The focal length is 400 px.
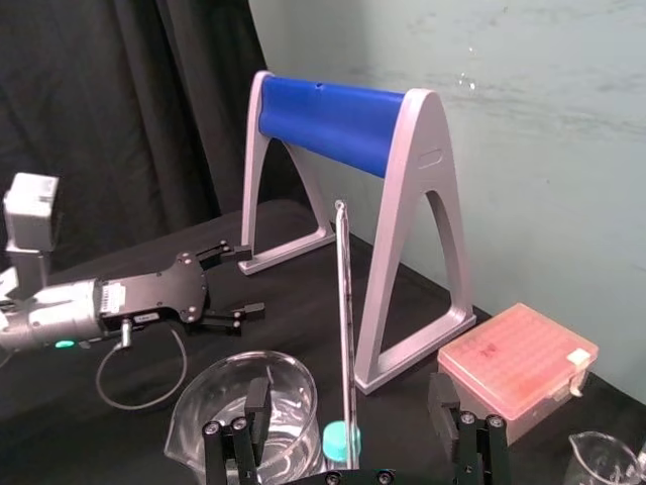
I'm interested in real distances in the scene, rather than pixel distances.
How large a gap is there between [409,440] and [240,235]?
47.3cm

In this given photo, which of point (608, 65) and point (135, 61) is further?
point (135, 61)

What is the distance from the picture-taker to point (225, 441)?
145mm

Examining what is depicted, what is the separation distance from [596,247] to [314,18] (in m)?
0.826

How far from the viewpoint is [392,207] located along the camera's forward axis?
12.80 inches

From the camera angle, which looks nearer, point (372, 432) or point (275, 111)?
point (372, 432)

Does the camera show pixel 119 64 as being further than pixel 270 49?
No

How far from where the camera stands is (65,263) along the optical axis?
3.957 feet

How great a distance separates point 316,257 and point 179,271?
270mm

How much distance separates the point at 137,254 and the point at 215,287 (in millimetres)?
207

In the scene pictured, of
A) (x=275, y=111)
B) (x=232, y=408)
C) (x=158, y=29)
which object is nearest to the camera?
(x=232, y=408)

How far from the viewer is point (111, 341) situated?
50.7cm

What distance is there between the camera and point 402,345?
1.413 feet

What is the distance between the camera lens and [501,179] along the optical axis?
705mm

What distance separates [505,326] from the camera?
1.260ft

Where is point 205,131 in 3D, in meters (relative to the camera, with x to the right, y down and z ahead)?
(-0.269, -0.259, 0.878)

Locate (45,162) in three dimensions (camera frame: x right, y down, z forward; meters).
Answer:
(-0.762, -0.235, 1.067)

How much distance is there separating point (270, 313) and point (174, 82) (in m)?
0.685

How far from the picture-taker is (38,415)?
0.416 m

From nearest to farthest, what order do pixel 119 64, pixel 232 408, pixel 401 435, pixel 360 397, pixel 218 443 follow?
pixel 218 443 → pixel 232 408 → pixel 401 435 → pixel 360 397 → pixel 119 64

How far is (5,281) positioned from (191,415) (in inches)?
7.85

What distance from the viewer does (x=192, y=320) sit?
1.187 ft

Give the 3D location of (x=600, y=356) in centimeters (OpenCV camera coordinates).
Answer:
(45.8, 18.0, 66.1)
